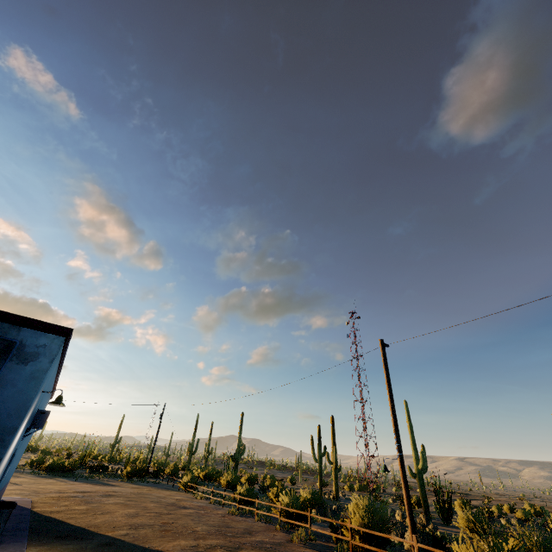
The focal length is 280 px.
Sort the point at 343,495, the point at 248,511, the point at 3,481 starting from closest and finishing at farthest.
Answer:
the point at 3,481 → the point at 248,511 → the point at 343,495

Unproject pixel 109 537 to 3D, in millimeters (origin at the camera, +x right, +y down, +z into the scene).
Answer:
(-5471, 8580, 9047)

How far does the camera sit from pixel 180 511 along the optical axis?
15.3 m

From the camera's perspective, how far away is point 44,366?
23.5 ft

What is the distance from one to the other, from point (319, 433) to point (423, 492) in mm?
14243

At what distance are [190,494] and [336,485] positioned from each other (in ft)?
67.9

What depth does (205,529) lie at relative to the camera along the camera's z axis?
11.5 meters

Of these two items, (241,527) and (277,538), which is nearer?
(277,538)

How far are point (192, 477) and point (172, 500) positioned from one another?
11.4m

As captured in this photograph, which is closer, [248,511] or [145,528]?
[145,528]

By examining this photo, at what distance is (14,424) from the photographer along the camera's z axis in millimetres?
6422

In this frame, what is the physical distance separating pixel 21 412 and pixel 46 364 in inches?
45.1

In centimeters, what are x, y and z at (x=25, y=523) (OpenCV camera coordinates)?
(-905, 893, 997)

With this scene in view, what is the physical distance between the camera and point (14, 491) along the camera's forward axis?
17.1m

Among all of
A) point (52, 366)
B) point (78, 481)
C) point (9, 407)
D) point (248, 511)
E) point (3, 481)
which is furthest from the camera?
point (78, 481)

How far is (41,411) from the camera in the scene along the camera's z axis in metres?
9.52

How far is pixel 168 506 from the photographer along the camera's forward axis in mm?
16812

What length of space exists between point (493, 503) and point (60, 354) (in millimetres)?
117706

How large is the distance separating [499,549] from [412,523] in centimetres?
263

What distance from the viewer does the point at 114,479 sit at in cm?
3212

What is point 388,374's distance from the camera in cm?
1170

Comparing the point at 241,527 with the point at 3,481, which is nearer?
the point at 3,481

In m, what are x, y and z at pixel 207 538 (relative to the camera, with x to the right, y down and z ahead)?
(-2.50, 9.59, 10.08)
